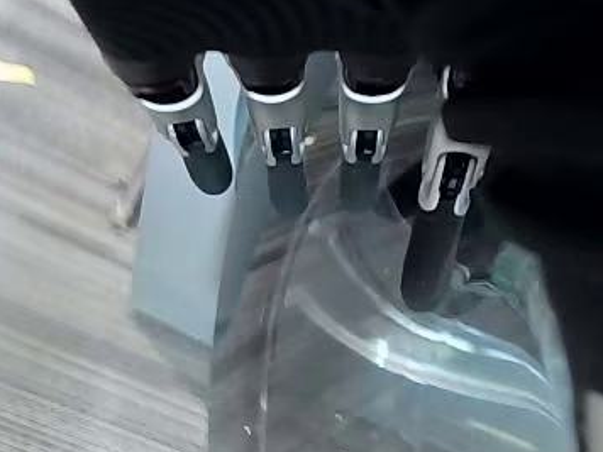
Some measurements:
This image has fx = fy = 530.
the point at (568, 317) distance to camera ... 2.6 inches
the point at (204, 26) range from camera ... 3.8 inches
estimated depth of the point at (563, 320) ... 2.6 inches
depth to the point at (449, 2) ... 2.5 inches
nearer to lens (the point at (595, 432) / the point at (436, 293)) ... the point at (595, 432)
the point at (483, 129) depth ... 2.9 inches
